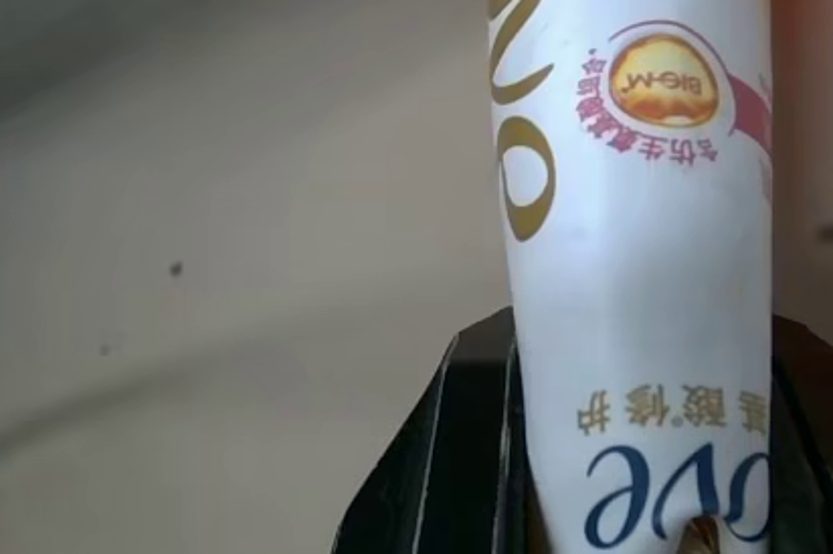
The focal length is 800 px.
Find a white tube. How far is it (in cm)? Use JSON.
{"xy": [631, 67], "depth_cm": 6.9}
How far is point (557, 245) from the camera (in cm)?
6.6
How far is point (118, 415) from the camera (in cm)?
13.3
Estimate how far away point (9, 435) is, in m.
0.14
